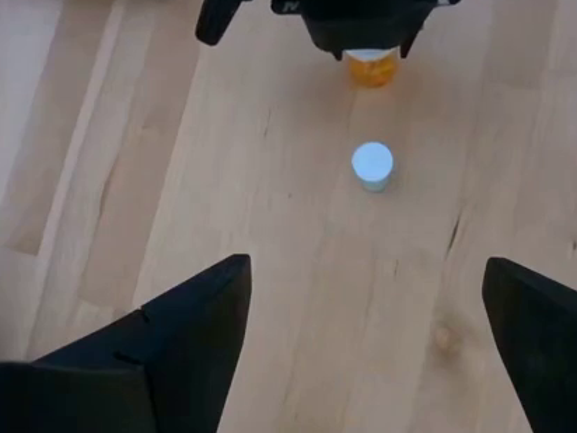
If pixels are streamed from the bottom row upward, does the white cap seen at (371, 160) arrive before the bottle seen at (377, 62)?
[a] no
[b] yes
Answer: b
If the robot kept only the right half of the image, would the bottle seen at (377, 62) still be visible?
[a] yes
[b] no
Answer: a
